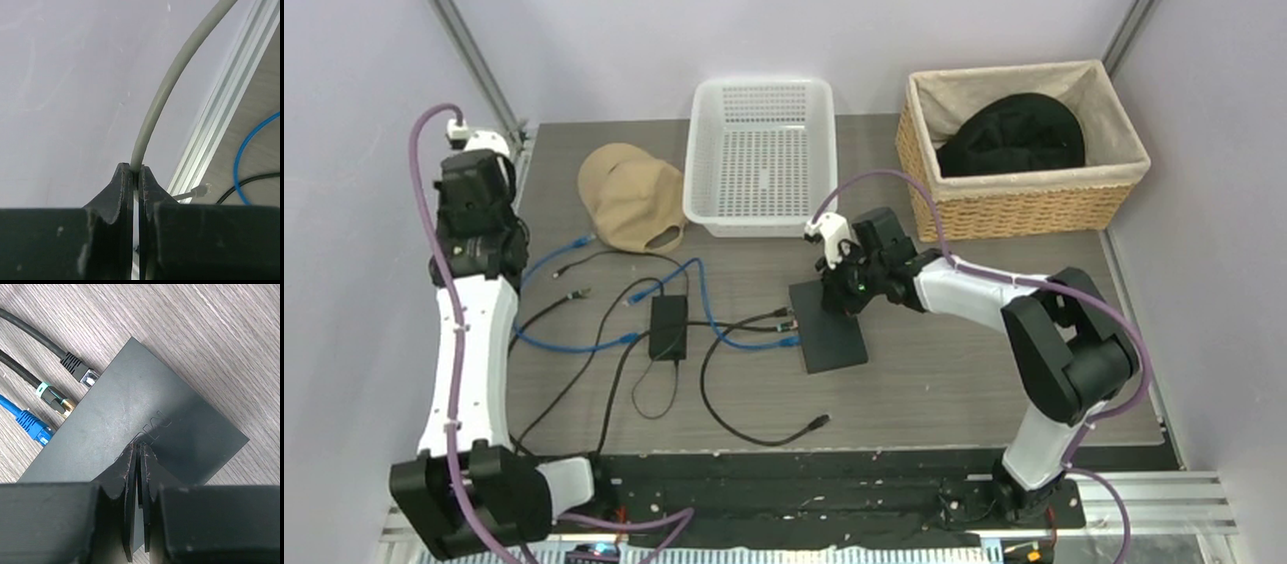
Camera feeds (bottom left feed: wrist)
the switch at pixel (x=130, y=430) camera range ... 15cm
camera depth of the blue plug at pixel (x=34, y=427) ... 17cm
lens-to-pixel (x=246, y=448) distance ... 17cm
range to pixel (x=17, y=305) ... 18cm
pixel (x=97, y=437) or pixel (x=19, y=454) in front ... pixel (x=97, y=437)
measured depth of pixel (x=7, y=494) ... 3cm
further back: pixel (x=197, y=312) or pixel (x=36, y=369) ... pixel (x=36, y=369)
